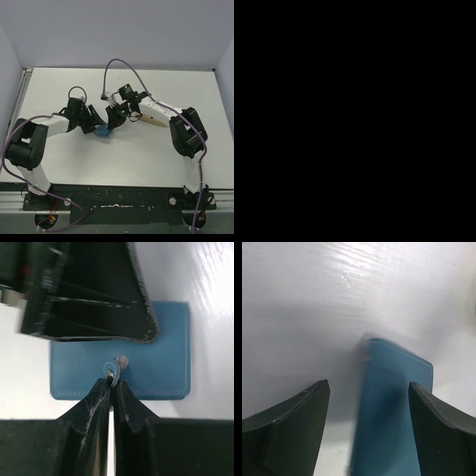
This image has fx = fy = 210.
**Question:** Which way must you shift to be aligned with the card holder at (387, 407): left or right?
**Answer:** Relative to the gripper, the card holder at (387, 407) is on the right.

